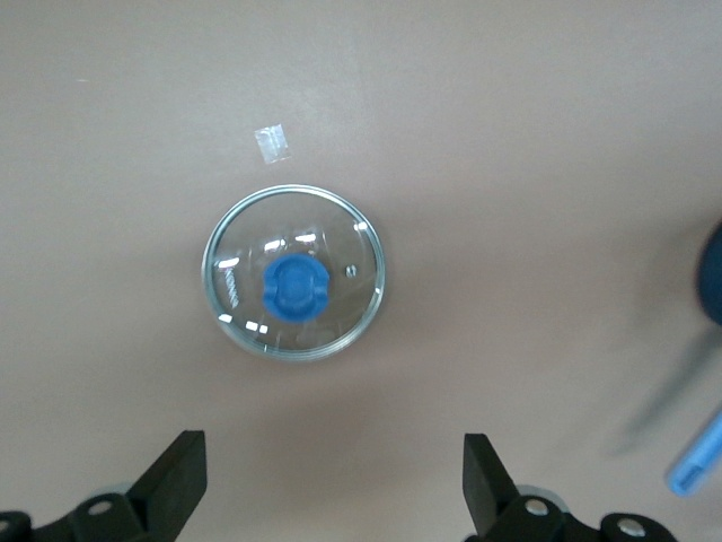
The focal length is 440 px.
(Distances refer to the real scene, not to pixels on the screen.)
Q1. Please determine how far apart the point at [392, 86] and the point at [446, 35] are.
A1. 0.065 m

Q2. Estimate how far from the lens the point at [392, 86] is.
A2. 0.392 m

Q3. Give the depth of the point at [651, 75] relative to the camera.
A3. 0.420 m

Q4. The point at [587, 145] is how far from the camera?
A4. 0.429 m

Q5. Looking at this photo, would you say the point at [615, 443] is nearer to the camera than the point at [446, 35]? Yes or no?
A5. no

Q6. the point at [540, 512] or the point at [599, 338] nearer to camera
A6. the point at [540, 512]

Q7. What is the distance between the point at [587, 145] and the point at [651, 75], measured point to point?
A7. 0.088 m

